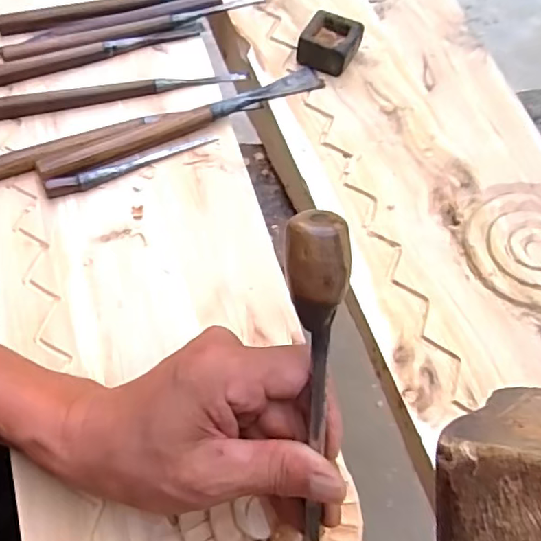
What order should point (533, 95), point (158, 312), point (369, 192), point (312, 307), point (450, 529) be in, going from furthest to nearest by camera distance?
point (533, 95)
point (369, 192)
point (158, 312)
point (312, 307)
point (450, 529)

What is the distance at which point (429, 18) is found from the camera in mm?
529

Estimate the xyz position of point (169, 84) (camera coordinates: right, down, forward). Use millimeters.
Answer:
(-90, -167, 473)

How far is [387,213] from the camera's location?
1.394 feet

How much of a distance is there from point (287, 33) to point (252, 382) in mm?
378

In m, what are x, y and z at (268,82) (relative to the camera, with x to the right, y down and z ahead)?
(-0.002, -0.167, 0.478)

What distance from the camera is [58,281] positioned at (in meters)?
0.379

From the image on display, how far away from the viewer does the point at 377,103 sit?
477 mm

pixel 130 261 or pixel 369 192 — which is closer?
pixel 130 261

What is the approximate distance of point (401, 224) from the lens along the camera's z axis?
1.382 feet

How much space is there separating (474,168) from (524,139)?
0.183ft

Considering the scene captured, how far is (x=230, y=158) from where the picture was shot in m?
0.448

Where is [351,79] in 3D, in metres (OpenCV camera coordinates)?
(0.073, -0.171, 0.489)

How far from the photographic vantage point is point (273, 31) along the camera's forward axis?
514mm

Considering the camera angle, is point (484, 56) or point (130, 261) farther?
point (484, 56)

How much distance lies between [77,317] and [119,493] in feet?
0.455

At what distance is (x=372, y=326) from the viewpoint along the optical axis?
376 mm

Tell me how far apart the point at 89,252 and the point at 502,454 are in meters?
0.328

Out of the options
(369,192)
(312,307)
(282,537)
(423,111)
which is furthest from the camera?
(423,111)

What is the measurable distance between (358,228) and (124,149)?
7.63 inches

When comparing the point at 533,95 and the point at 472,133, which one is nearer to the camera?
the point at 472,133

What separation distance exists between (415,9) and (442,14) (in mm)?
26

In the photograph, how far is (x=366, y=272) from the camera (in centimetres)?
39.7
